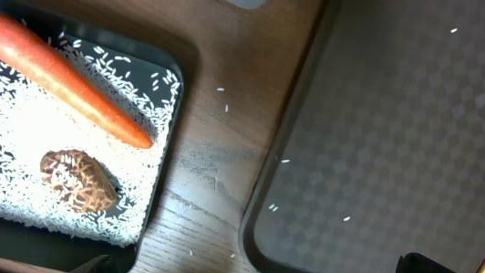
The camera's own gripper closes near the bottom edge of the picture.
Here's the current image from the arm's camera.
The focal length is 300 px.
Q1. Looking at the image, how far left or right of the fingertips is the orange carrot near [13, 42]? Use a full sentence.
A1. Compared with the fingertips, the orange carrot sits off to the side by 6.8 in left.

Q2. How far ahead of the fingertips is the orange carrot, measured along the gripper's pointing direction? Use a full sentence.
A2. In the pointing direction, the distance still to close between the jaws and the orange carrot is 6.0 in.

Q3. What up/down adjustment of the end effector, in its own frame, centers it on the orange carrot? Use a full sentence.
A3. Relative to where the jaws point in the wrist view, the orange carrot is 2.3 in up.

